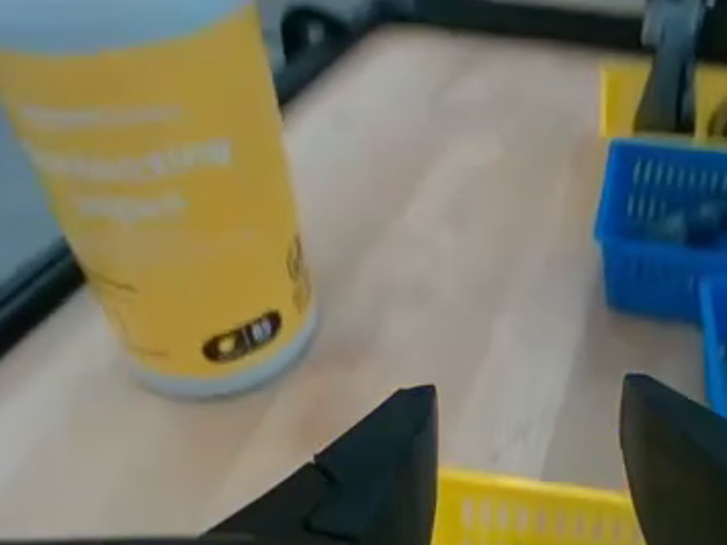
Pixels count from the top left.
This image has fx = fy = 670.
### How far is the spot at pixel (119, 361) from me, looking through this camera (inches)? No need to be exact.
15 in

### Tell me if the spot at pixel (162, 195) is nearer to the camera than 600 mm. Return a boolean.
True

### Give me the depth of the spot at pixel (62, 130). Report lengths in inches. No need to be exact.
10 in

